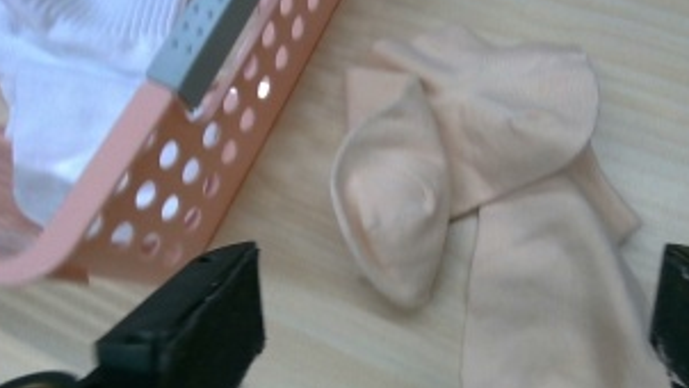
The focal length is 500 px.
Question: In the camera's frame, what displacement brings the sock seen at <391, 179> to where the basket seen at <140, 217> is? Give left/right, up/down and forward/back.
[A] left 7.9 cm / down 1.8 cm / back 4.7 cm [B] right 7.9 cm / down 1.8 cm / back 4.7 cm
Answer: [A]

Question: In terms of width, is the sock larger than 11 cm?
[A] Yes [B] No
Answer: [B]

